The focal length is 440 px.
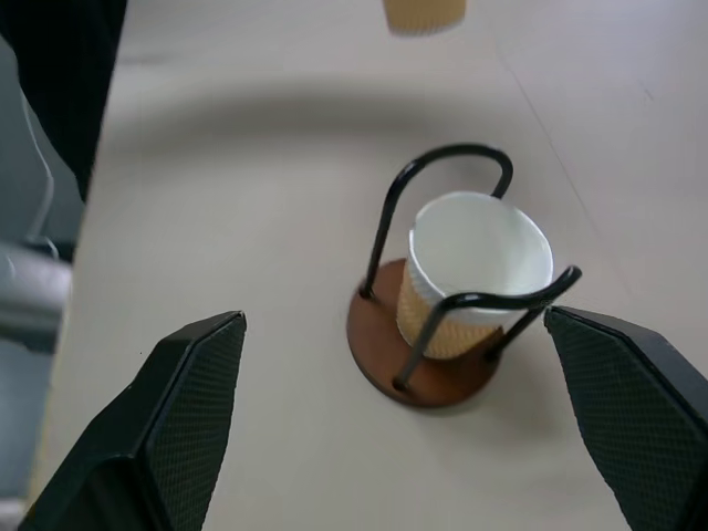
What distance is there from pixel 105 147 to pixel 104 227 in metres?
0.078

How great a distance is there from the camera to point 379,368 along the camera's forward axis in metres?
0.263

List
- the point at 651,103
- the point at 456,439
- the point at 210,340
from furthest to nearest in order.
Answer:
the point at 651,103 → the point at 456,439 → the point at 210,340

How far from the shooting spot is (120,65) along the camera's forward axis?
0.389 meters

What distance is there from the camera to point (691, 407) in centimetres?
6.3

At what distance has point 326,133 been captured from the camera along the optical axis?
14.39 inches

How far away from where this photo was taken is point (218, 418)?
3.31 inches

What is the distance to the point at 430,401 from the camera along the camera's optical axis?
256mm

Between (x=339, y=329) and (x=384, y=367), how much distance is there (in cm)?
3.8

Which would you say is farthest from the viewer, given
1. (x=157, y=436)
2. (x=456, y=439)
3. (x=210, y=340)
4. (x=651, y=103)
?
(x=651, y=103)

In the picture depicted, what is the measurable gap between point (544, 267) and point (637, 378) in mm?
146

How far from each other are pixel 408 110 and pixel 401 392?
0.255 meters

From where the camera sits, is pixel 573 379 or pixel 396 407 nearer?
pixel 573 379

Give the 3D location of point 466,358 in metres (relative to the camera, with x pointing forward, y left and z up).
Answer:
(0.272, -0.073, -0.058)

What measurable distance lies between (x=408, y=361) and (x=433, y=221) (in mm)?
74

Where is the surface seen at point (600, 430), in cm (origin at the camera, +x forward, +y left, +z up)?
(8.2, -4.8, -3.1)

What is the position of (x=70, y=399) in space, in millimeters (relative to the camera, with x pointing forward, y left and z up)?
(242, 156, -75)

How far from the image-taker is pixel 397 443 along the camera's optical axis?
0.827 ft

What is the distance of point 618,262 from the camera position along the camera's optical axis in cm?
33.8

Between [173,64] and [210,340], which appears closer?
[210,340]

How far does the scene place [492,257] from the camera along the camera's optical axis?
0.239m

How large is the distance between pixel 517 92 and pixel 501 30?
0.105m

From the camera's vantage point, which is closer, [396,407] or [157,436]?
[157,436]
